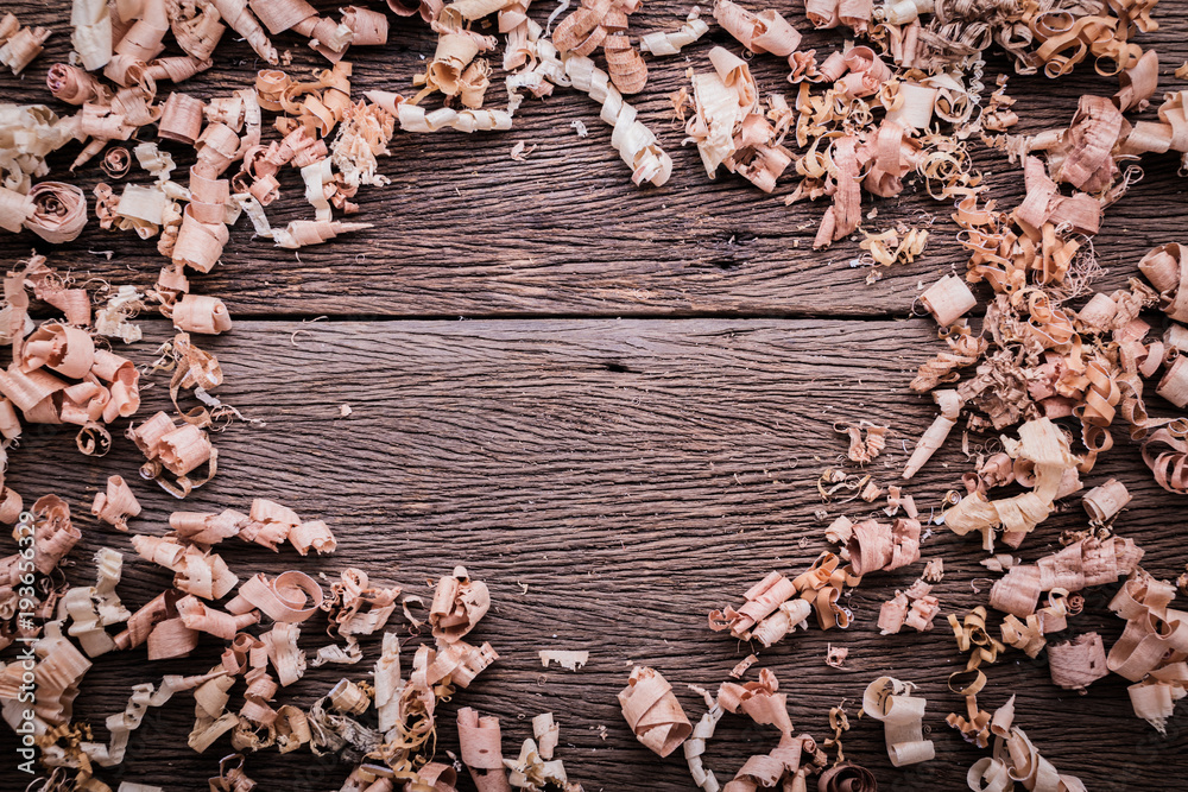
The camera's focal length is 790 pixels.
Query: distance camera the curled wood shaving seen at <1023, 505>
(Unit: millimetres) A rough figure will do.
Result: 334
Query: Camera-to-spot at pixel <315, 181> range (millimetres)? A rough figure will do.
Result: 340
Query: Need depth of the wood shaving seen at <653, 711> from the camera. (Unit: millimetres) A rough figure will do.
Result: 332
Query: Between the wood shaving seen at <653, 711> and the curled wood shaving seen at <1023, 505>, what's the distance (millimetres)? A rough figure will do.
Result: 179
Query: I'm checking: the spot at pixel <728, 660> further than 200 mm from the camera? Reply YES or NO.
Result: YES
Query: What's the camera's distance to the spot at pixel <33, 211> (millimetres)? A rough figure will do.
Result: 340
